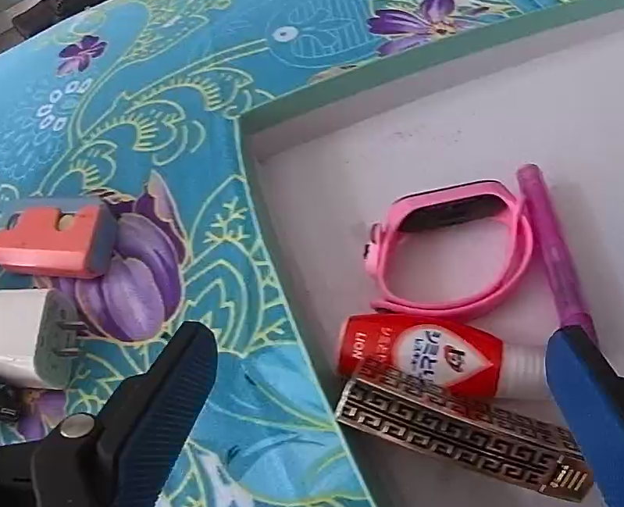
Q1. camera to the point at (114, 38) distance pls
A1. 30.2 centimetres

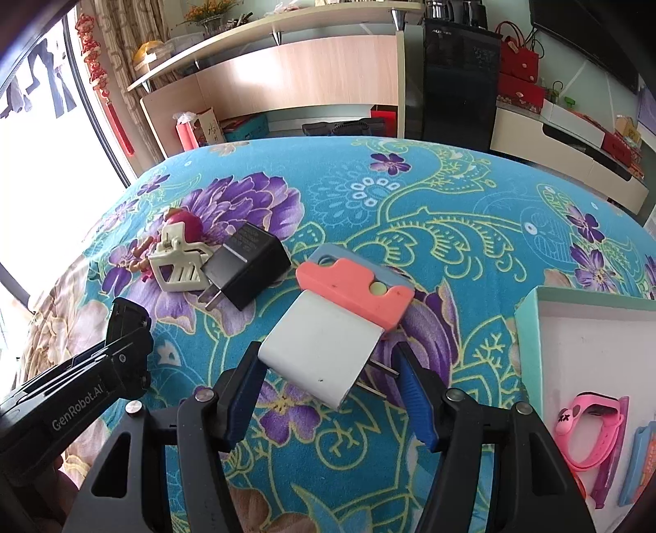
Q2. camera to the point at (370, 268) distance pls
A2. 15.1 centimetres

